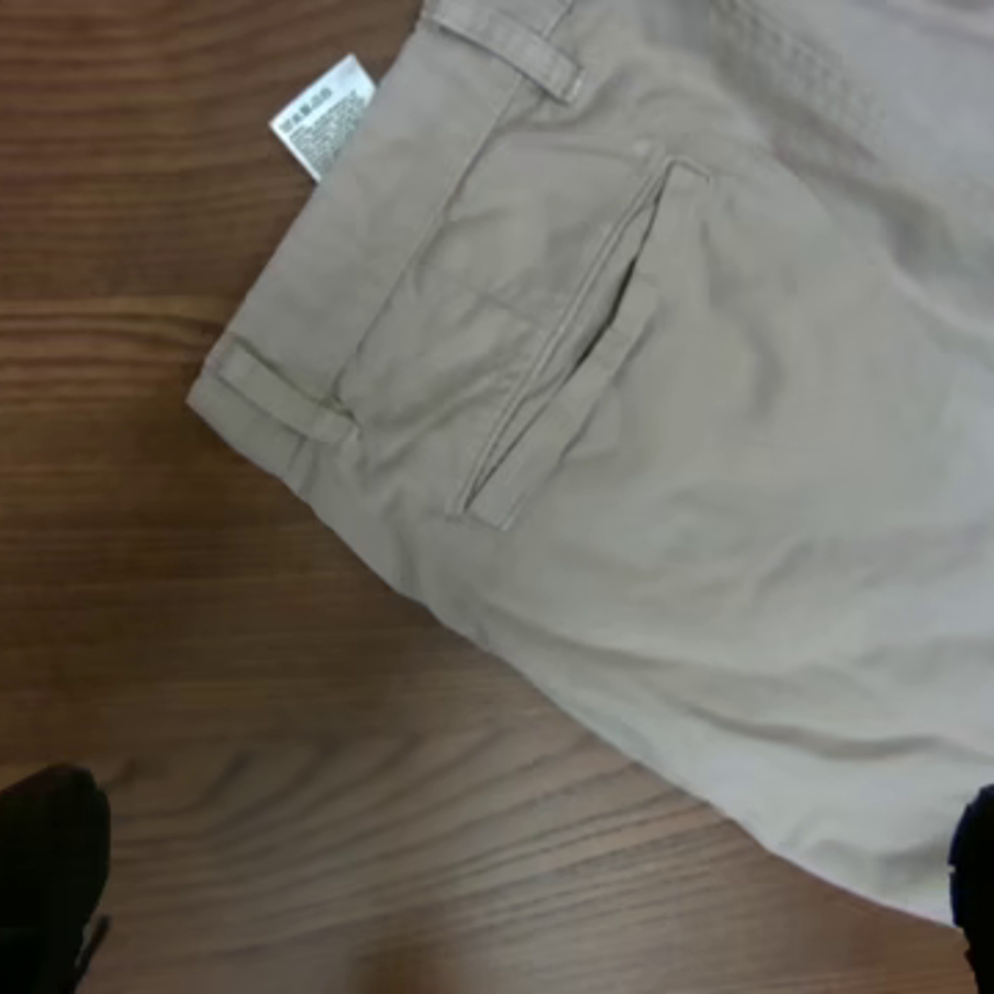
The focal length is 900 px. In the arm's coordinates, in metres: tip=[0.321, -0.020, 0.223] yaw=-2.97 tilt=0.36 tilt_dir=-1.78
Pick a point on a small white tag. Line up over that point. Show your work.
Small white tag: at (316, 125)
Spot straight below the gripper: (444, 509)
Offset right in the picture ≈ -0.043 m
Offset up in the picture ≈ 0.131 m
Picture right, in the arm's axes = (cos(yaw), sin(yaw)) = (cos(-2.97), sin(-2.97)) = (-0.985, -0.171)
Picture up, in the arm's axes = (-sin(yaw), cos(yaw)) = (0.171, -0.985)
Move = offset right × picture right + offset up × picture up = -0.043 × (-0.985, -0.171) + 0.131 × (0.171, -0.985) = (0.065, -0.122) m
New position = tip + move = (0.321, -0.020) + (0.065, -0.122) = (0.386, -0.142) m
Length of the move = √(0.065² + (-0.122)²) = 0.138 m
Lined up before the move (within 0.02 m)? 0.138 ≥ 0.02, so no
